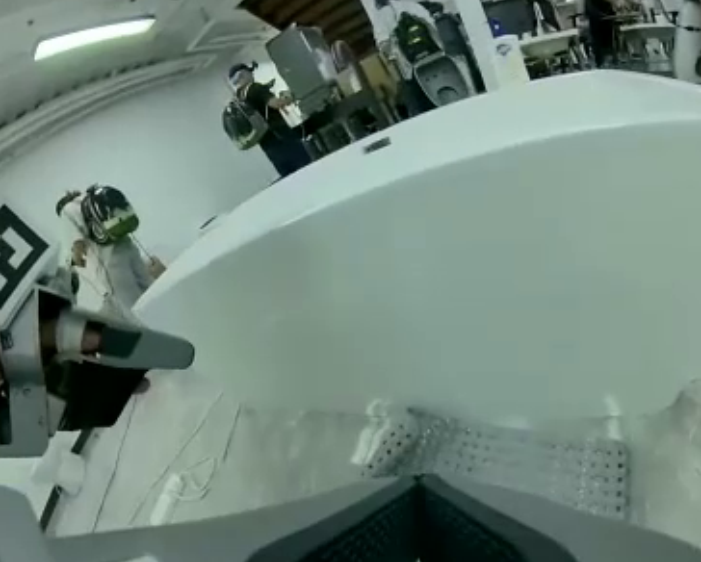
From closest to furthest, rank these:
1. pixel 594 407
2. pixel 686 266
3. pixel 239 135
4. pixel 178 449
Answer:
pixel 686 266 → pixel 594 407 → pixel 178 449 → pixel 239 135

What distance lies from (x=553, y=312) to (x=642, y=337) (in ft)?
0.517

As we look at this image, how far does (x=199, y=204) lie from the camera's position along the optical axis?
3.572 m

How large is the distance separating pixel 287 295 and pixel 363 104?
114.26 inches

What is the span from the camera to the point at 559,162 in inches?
8.75

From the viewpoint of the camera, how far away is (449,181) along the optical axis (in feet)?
0.931

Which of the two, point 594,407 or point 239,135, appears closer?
point 594,407

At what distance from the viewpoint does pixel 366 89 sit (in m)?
2.741

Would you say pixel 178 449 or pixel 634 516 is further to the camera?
pixel 178 449

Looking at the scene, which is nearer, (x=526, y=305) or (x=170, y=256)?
(x=526, y=305)

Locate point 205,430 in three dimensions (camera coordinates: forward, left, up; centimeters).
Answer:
(113.0, 65.1, -60.4)

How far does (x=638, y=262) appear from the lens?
234mm

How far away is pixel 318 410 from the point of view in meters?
0.846

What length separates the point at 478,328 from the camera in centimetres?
39.7

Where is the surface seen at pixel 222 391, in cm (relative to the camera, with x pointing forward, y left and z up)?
(128.4, 61.1, -48.8)

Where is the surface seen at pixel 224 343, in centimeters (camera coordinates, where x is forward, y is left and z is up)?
(74.5, 33.1, -15.3)

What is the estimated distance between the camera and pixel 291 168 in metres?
2.937

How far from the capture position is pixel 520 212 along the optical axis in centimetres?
26.9

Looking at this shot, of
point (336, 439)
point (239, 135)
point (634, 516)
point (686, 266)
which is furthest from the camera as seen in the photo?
point (239, 135)

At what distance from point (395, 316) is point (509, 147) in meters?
0.288

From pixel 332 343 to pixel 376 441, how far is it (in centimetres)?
31.7

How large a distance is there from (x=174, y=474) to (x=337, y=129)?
325.4 cm

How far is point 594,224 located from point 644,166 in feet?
0.257
